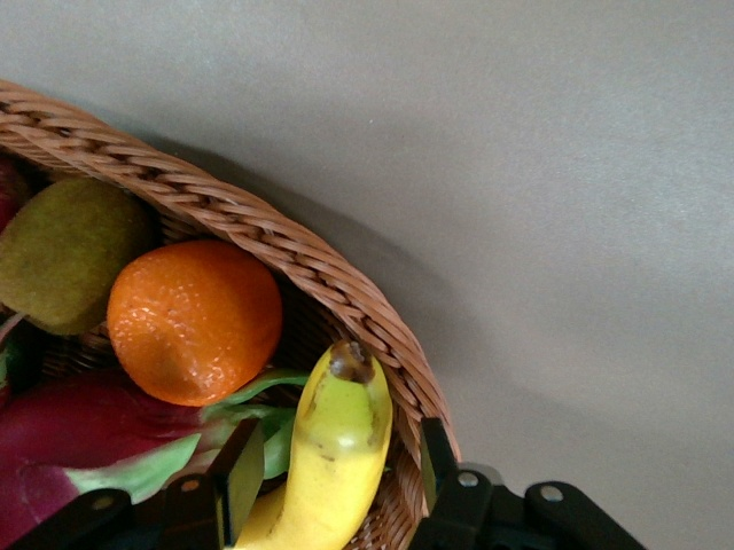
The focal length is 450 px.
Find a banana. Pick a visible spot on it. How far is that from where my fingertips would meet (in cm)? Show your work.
Where the fingertips would meet: pixel (340, 438), depth ≈ 16.4 cm
Banana: pixel (317, 510), depth ≈ 16.6 cm
Ahead = object depth - fingertip depth = 16.6 - 16.4 = 0.2 cm
Right of the fingertips ≈ -0.9 cm
Down from the fingertips ≈ 2.8 cm
Total distance = sqrt(ahead^2 + right^2 + down^2) = sqrt(0.2^2 + (-0.9)^2 + 2.8^2) = 2.9 cm
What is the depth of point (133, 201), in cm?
21.8
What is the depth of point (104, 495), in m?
0.106
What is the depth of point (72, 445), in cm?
17.2
